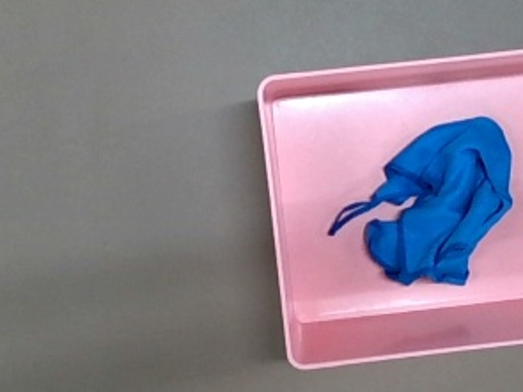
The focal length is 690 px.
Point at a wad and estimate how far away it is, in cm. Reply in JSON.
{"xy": [440, 203], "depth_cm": 64.2}
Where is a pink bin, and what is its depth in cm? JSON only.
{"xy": [470, 64], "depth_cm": 59.6}
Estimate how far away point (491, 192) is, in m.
0.641
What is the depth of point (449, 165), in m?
0.639
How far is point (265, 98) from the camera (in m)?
0.589
